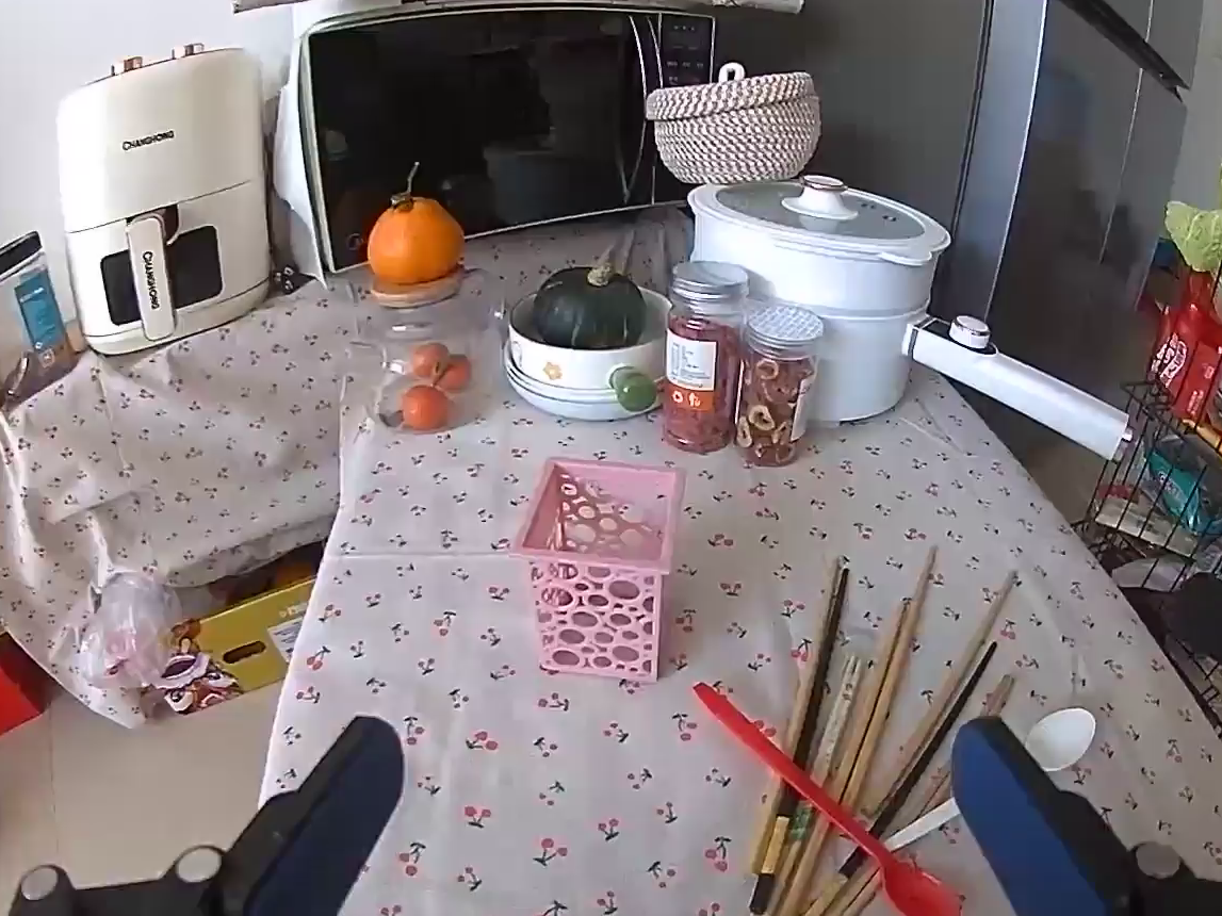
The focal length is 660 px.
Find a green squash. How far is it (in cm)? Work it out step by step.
Position in the image: (587, 308)
Edge pixels: (533, 307), (645, 307)
Size in the image = 645 − 533 = 112 px
Physical size ≈ 9.6 cm
Distance from the camera = focal length × physical size ÷ size in the image = 660 × 9.6 ÷ 112 = 56.6 cm
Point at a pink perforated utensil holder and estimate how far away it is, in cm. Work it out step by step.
Position in the image: (599, 528)
Edge pixels: (578, 674), (605, 464)
Size in the image = √((605 − 578)² + (674 − 464)²) = 212 px
Physical size ≈ 11.9 cm
Distance from the camera = focal length × physical size ÷ size in the image = 660 × 11.9 ÷ 212 = 37.0 cm
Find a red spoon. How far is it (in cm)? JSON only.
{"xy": [918, 894], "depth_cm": 26.8}
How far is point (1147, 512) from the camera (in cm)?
54.2
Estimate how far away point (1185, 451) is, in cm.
46.1
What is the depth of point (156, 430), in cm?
50.0
